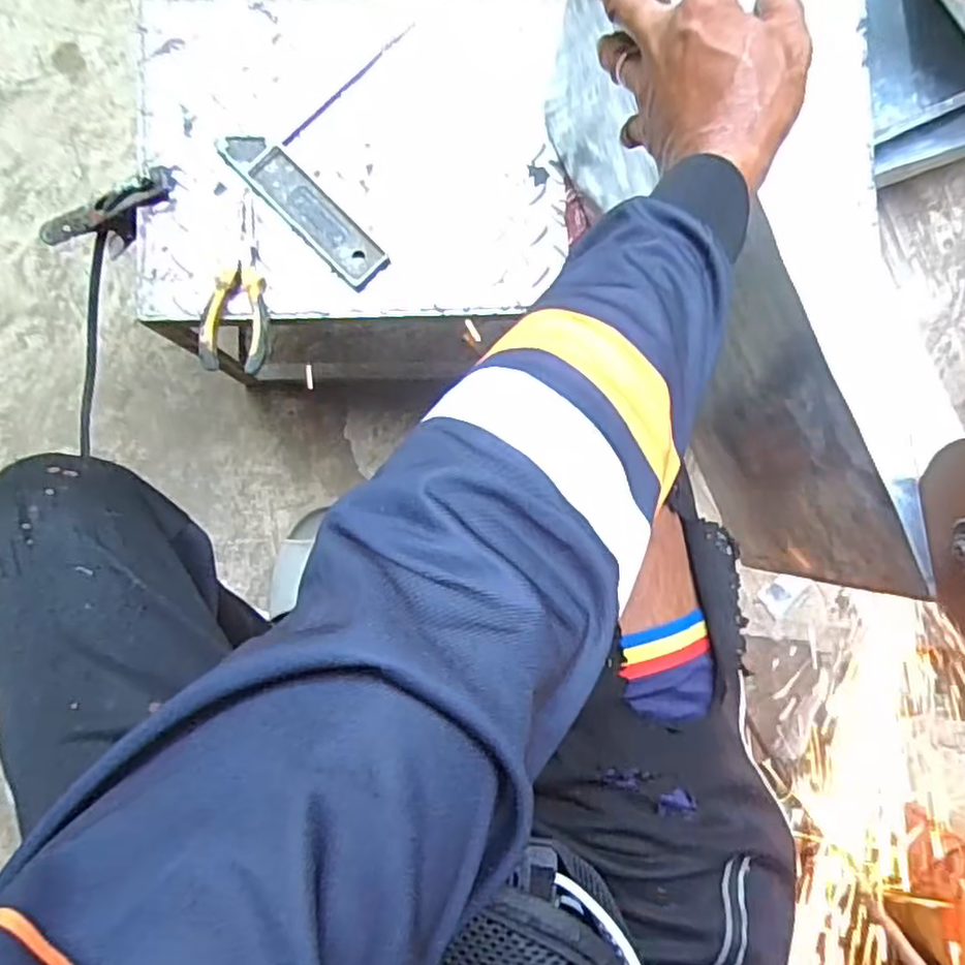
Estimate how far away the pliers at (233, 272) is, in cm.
62.3
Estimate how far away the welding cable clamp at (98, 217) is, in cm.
66.4
